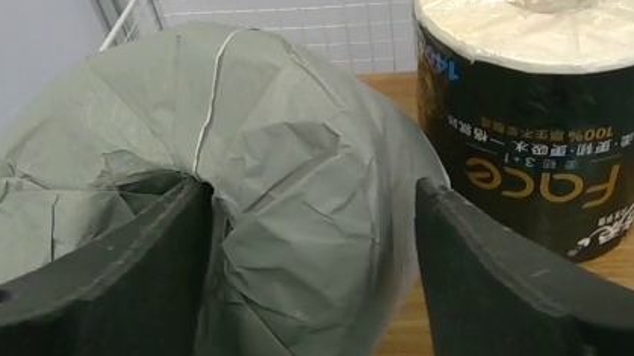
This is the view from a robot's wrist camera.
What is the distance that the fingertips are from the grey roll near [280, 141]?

0.021 meters

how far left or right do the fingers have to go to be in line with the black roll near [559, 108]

right by 0.081 meters

